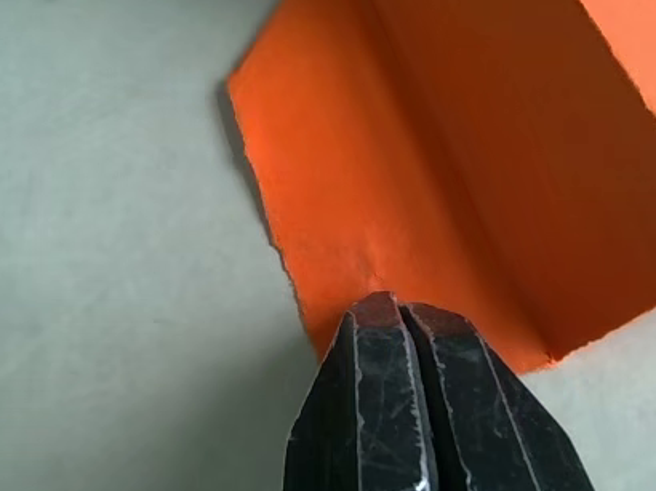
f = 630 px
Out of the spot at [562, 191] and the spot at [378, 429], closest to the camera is the spot at [378, 429].
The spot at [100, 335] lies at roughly 4.4 inches from the camera.
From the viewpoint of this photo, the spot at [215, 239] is 4.6 inches away.
